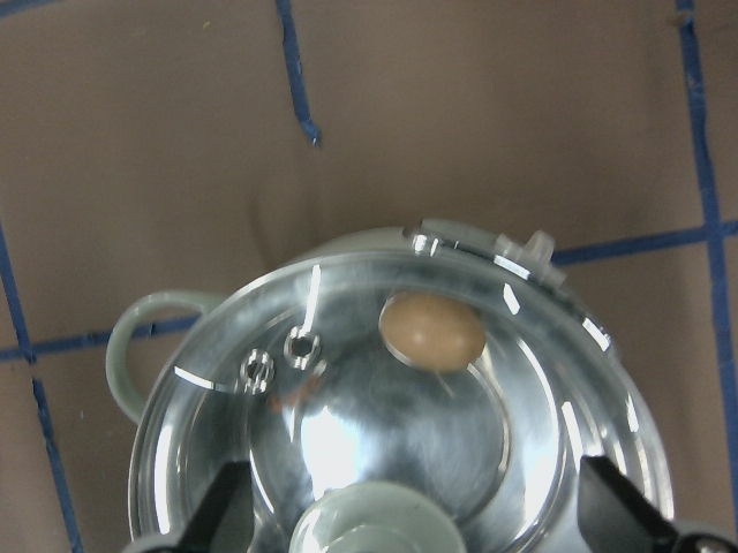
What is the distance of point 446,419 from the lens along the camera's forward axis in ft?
1.074

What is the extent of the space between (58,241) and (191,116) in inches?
5.34

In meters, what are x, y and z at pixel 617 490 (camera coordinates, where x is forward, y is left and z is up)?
(0.123, -0.057, -0.049)

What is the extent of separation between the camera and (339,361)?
1.066 ft

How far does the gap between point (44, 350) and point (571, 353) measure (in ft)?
1.219

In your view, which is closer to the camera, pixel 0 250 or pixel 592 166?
pixel 592 166

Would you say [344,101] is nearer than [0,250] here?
Yes

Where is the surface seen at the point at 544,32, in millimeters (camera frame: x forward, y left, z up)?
(331, -107, 151)

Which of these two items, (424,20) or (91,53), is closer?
(424,20)

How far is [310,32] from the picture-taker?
1.141 feet

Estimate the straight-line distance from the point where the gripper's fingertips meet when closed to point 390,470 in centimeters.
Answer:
18.3

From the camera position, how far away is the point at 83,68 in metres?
0.370

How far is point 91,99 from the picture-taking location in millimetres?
372

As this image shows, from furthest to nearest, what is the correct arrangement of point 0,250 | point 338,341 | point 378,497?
point 0,250
point 338,341
point 378,497

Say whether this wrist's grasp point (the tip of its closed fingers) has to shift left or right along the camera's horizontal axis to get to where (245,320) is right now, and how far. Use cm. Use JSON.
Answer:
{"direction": "left", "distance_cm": 6.9}

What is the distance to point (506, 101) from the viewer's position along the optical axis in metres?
0.338

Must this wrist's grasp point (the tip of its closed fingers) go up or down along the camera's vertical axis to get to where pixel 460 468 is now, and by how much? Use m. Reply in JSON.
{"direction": "down", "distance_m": 0.060}

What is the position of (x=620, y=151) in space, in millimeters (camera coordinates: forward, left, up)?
(334, -155, 78)

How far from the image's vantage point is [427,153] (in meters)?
0.348

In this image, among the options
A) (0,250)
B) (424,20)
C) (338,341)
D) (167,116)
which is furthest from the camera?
(0,250)

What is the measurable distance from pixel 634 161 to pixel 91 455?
1.426 feet

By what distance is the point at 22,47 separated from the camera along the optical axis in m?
0.373

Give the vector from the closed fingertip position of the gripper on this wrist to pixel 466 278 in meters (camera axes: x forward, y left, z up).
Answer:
(0.072, -0.029, 0.057)

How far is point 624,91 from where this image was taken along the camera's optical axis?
329 millimetres

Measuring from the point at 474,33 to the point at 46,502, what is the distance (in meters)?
0.463

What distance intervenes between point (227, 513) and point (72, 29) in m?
0.376

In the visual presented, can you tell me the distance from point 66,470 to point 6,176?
8.84 inches
